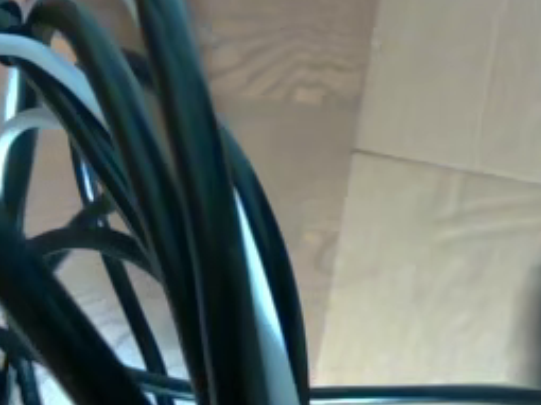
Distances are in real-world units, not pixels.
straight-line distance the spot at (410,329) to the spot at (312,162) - 318 millimetres
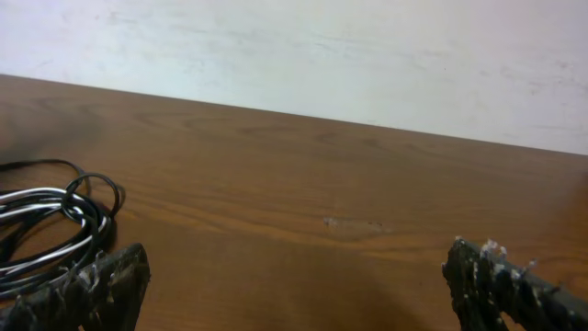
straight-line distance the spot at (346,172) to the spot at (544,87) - 414 millimetres
